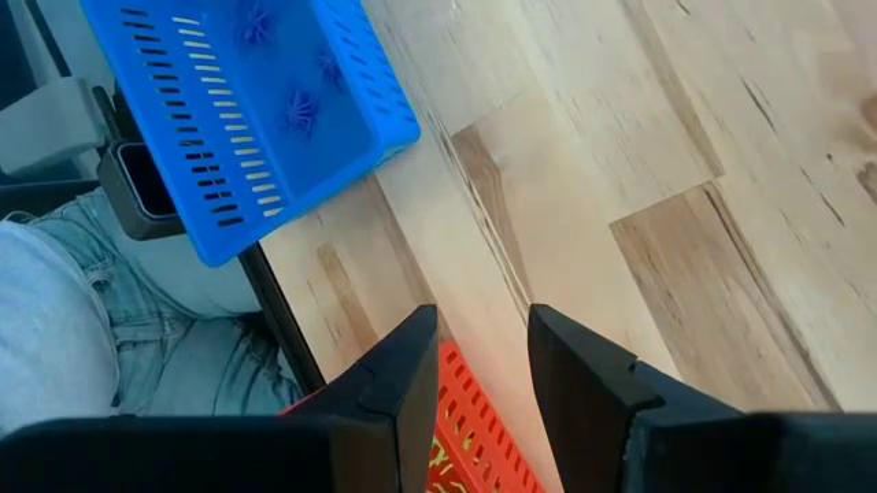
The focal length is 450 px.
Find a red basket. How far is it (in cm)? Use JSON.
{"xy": [480, 464], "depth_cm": 17.6}
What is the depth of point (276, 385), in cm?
64.9
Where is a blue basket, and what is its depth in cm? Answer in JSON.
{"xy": [256, 77], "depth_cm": 23.8}
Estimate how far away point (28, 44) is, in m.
1.83
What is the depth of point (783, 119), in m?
0.15
